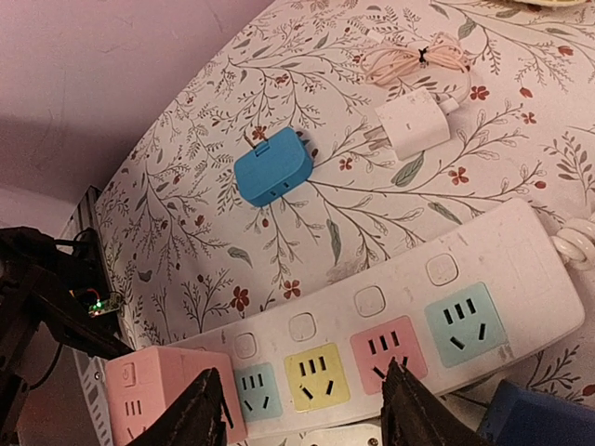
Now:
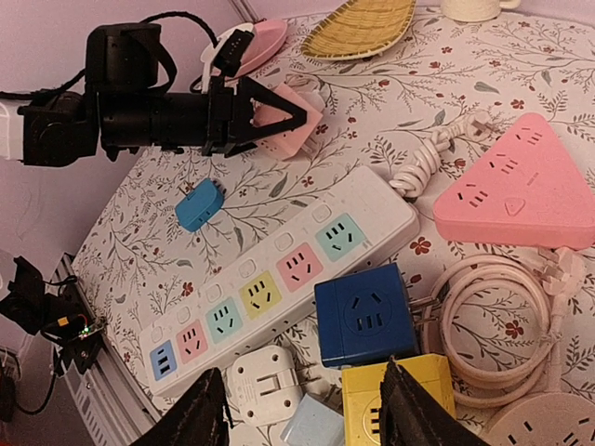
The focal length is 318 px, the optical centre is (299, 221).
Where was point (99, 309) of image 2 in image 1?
[117, 278]
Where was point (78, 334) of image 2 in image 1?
[88, 310]
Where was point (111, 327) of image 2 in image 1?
[129, 310]
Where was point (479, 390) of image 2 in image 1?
out of view
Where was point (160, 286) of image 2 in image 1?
[200, 278]
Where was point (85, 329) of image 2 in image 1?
[98, 304]
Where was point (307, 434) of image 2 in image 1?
out of view
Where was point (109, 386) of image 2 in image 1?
hidden
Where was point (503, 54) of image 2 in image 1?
out of view
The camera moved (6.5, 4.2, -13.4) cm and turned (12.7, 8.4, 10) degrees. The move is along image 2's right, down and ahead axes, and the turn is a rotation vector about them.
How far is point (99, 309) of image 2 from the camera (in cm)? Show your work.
Match in image 1: (117, 278)
Lens distortion: too large to triangulate
Depth by eye ≈ 40.5 cm
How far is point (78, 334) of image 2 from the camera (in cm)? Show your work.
Match in image 1: (88, 310)
Lens distortion: too large to triangulate
Depth by eye ≈ 37.0 cm
